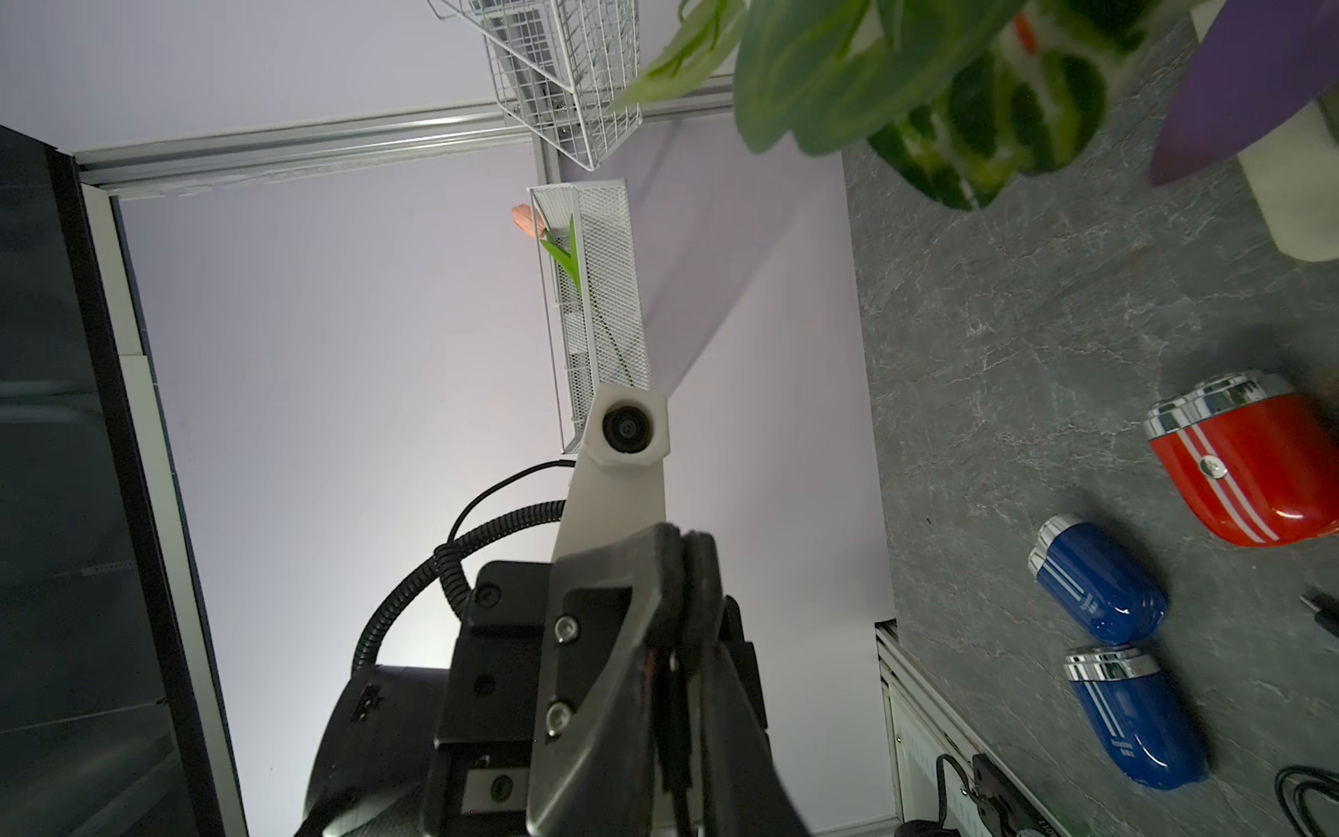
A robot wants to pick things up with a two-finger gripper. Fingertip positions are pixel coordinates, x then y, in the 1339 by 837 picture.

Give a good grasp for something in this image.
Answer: [[1075, 630], [1192, 679]]

